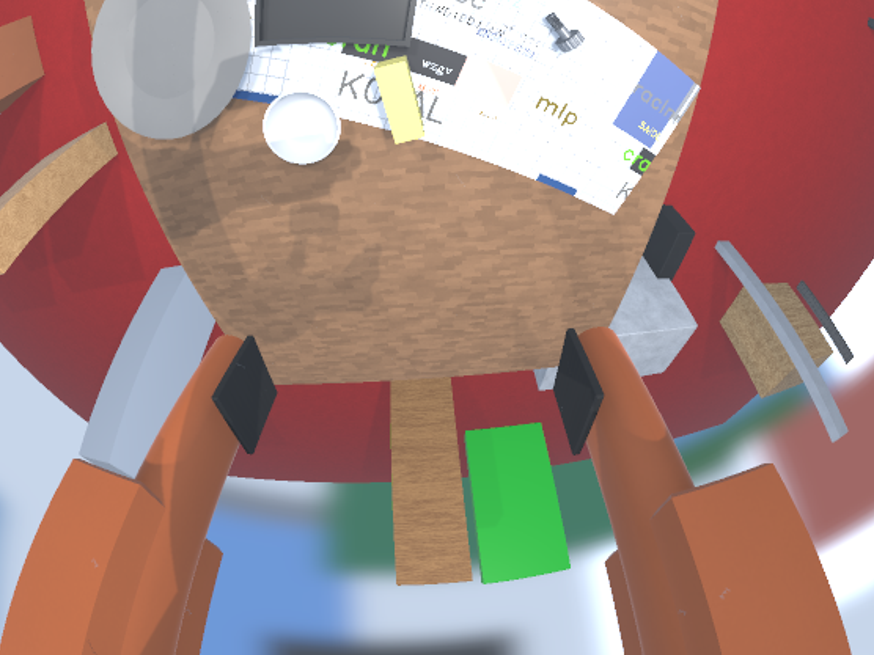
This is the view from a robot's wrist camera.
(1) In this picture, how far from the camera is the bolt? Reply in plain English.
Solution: From the lens, the bolt is about 268 millimetres away.
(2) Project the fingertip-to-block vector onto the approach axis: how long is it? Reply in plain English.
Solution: The fingertips would come level with the block after a forward move of 289 millimetres.
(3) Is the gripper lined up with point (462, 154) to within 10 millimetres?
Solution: nope
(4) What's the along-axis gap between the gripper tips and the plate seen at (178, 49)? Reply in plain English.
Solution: In the gripper's forward direction, the gap from the tips to the plate seen at (178, 49) measures 287 millimetres.
